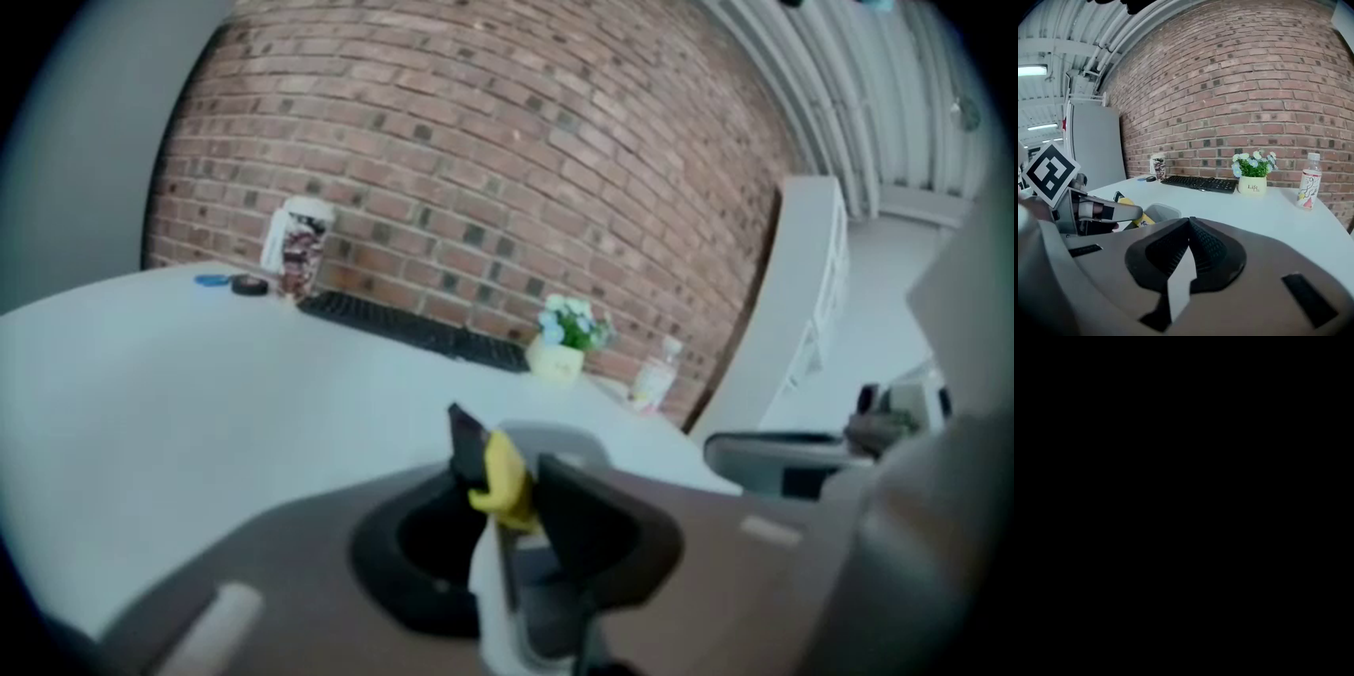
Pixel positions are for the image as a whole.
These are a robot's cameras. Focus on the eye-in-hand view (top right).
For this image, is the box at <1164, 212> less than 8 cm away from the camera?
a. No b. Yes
a
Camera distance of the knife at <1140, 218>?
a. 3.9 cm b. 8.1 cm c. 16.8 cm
c
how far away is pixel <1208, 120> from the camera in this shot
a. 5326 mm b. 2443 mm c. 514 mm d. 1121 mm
c
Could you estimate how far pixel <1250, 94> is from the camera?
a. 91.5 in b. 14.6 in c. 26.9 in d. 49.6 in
b
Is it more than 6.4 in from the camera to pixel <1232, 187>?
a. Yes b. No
a
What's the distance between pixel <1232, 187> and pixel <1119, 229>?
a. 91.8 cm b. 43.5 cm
b
